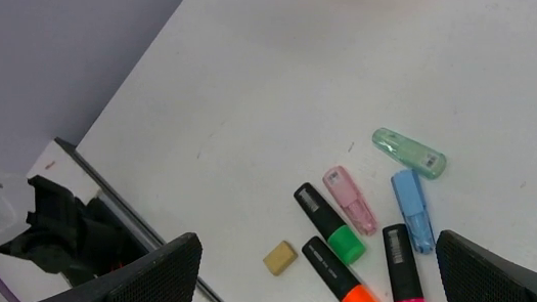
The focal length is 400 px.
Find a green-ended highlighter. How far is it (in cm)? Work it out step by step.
Location: (417, 157)
Edge pixels: (403, 163), (414, 141)
Span in pixels = sqrt((414 - 403)^2 + (163 - 141)^2) = 25 px
Physical span ≈ 2.5 cm
Distance = focal length * physical span / span in pixels = 400 * 2.5 / 25 = 40.0 cm
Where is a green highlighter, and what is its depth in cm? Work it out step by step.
Location: (336, 231)
Edge pixels: (319, 230), (338, 215)
Span in pixels = sqrt((338 - 319)^2 + (230 - 215)^2) = 24 px
Physical span ≈ 2.5 cm
Distance = focal length * physical span / span in pixels = 400 * 2.5 / 24 = 41.7 cm
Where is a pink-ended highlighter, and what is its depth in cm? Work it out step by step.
Location: (338, 180)
Edge pixels: (341, 208), (362, 194)
Span in pixels = sqrt((362 - 341)^2 + (208 - 194)^2) = 25 px
Physical span ≈ 2.5 cm
Distance = focal length * physical span / span in pixels = 400 * 2.5 / 25 = 40.0 cm
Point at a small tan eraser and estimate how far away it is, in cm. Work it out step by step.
Location: (283, 254)
Edge pixels: (269, 269), (291, 247)
Span in pixels = sqrt((291 - 269)^2 + (269 - 247)^2) = 31 px
Physical span ≈ 3.3 cm
Distance = focal length * physical span / span in pixels = 400 * 3.3 / 31 = 42.6 cm
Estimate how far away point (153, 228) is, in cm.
53.7
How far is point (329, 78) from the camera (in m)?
0.501
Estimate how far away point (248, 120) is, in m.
0.534
